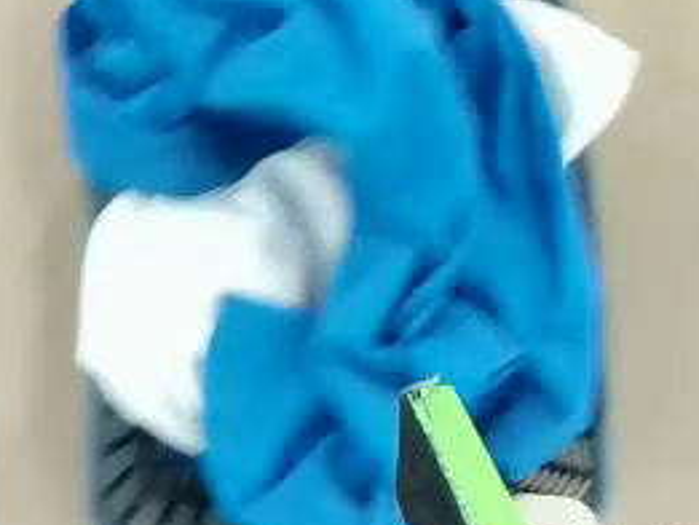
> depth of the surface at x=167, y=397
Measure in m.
Its depth is about 0.392 meters.
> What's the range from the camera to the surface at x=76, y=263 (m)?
Close to 0.509 meters.
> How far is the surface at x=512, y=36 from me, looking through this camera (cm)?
Approximately 38.9 centimeters.
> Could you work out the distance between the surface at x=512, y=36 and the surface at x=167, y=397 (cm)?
Looks like 20.4 centimeters.
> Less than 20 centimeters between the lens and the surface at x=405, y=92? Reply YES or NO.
NO
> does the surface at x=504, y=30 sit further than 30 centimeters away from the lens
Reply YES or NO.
YES
